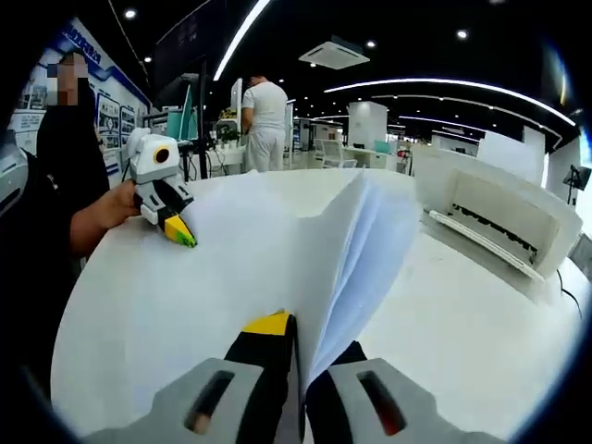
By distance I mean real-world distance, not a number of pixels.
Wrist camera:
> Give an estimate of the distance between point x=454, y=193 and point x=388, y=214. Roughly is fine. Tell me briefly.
Looks like 15 in.
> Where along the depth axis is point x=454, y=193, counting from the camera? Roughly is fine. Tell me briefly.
12 in from the camera.
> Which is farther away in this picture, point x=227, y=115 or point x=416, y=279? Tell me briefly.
Looks like point x=227, y=115.
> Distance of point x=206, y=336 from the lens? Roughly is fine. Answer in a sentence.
It's roughly 4 in from the lens.
